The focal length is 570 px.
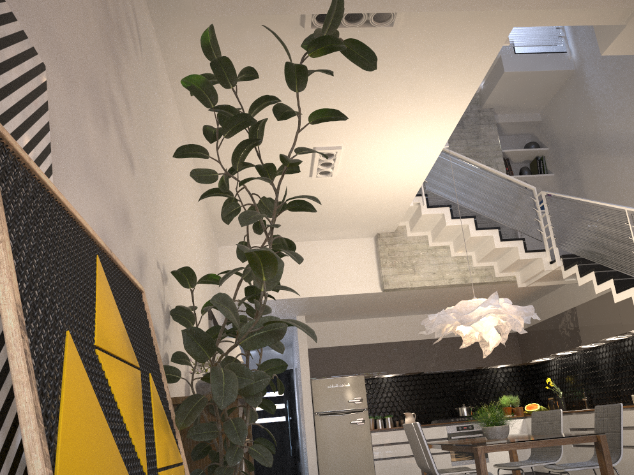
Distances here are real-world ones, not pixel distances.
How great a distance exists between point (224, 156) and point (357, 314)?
4552 millimetres

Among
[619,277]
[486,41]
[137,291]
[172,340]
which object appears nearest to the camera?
[137,291]

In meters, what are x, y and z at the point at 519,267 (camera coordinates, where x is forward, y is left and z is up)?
(7.70, -2.77, -0.41)

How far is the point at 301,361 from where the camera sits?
28.6 feet

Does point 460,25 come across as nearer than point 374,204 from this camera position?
Yes

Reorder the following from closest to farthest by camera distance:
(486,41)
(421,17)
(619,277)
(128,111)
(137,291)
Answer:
(137,291), (128,111), (421,17), (486,41), (619,277)

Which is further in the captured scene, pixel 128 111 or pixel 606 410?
pixel 606 410

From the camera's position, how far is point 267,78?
174 inches

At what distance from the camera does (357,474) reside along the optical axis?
8.14 metres

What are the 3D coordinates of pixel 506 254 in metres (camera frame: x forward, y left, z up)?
(7.63, -2.56, -0.23)

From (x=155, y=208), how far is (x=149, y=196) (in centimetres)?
16

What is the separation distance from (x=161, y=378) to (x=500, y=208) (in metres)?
5.85

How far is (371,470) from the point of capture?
8.19 metres

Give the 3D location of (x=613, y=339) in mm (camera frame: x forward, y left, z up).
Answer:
(7077, -3758, -1293)

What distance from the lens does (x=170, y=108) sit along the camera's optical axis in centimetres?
430

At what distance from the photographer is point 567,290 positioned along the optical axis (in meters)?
8.46

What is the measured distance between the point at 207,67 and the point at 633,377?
247 inches

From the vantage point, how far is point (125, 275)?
224cm

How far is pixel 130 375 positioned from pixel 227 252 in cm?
620

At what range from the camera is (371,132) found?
5.34 meters

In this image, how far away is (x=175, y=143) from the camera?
14.5 ft

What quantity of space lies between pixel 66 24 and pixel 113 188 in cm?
69

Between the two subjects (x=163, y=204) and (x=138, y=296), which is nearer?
(x=138, y=296)
